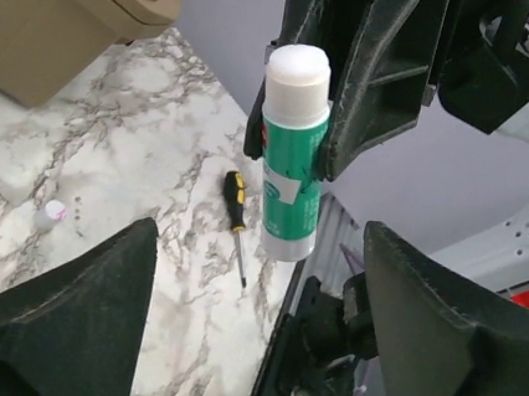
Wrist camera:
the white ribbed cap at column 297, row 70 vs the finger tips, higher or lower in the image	Higher.
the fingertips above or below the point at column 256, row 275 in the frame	Above.
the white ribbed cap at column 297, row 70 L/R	Right.
